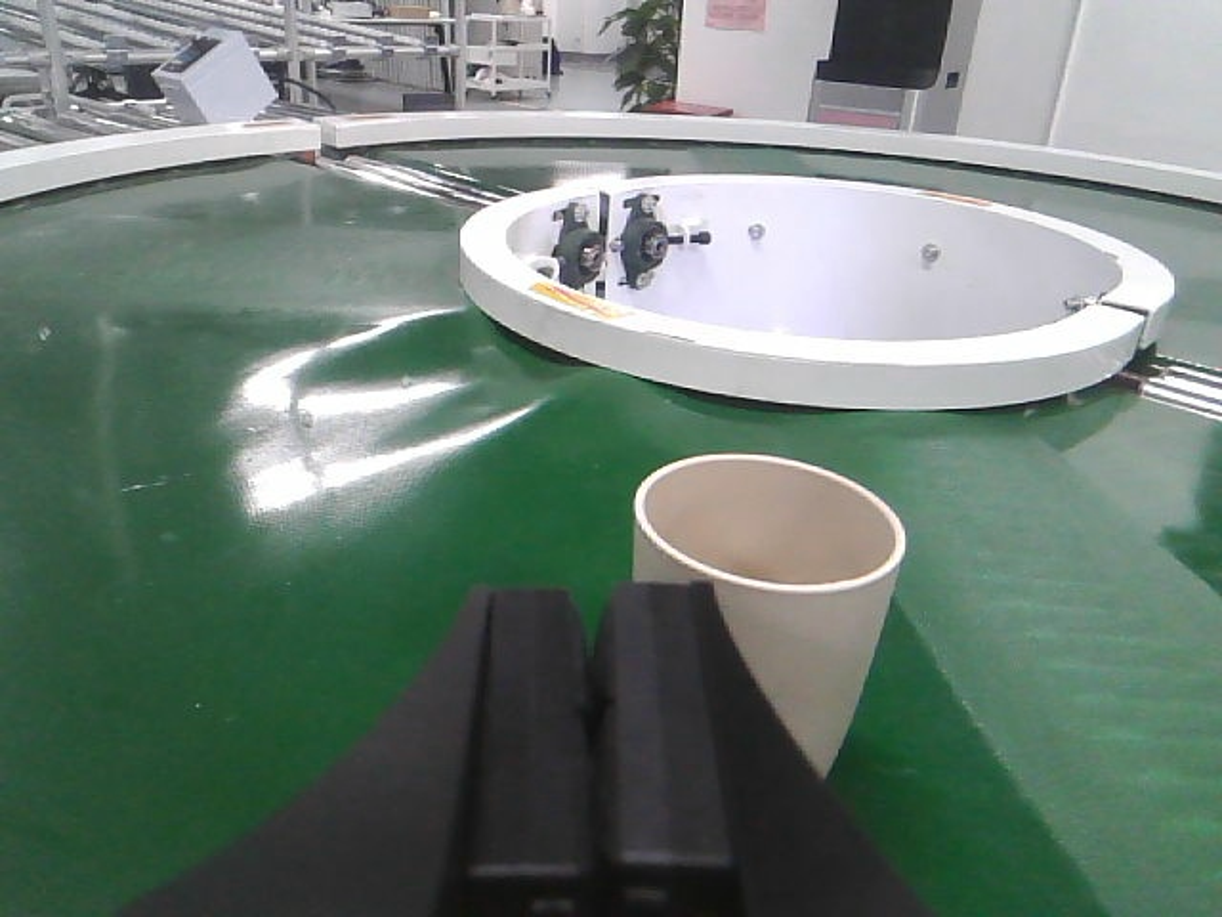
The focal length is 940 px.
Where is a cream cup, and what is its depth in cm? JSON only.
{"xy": [800, 631], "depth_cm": 25.4}
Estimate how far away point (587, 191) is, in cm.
97.8
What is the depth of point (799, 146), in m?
1.56
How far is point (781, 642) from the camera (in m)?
0.26
